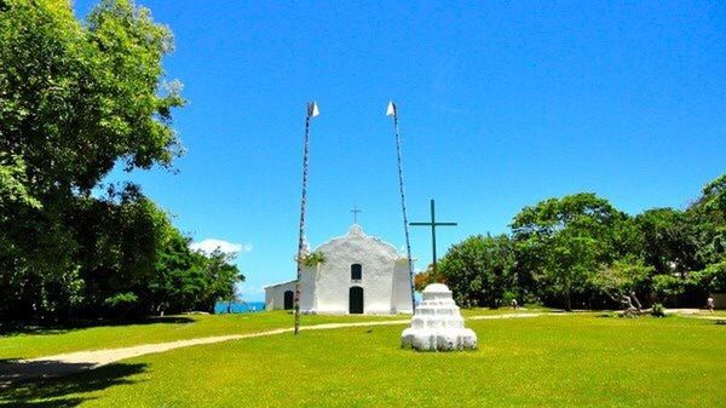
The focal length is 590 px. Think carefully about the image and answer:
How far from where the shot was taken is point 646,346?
68.9ft

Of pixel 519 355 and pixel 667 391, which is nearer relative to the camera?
pixel 667 391

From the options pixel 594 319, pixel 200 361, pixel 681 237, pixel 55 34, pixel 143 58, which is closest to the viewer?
pixel 55 34

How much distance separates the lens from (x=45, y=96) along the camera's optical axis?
11.5 meters

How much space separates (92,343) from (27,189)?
1769 centimetres

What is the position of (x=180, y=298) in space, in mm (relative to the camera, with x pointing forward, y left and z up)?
(47000, 14624, -7579)

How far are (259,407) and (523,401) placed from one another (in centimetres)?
508

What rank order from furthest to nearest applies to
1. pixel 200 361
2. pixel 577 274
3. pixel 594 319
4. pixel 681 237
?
pixel 681 237 → pixel 577 274 → pixel 594 319 → pixel 200 361

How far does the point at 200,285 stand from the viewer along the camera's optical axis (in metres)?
46.7

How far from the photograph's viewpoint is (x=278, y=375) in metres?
15.0

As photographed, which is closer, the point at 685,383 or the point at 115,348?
the point at 685,383

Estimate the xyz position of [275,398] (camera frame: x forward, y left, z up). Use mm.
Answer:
(11844, 1775, -3942)

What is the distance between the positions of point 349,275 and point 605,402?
138 feet

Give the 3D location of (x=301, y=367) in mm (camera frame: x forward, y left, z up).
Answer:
(16438, 1716, -4588)

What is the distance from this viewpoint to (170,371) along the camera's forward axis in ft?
53.3

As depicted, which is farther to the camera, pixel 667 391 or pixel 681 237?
pixel 681 237

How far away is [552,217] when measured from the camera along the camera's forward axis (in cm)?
5712

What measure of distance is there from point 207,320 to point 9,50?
116ft

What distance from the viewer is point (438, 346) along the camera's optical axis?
19.7 meters

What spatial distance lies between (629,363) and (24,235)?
15.6 metres

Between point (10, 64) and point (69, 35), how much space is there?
1296 mm

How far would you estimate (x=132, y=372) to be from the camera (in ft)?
53.6

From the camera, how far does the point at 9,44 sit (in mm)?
11375
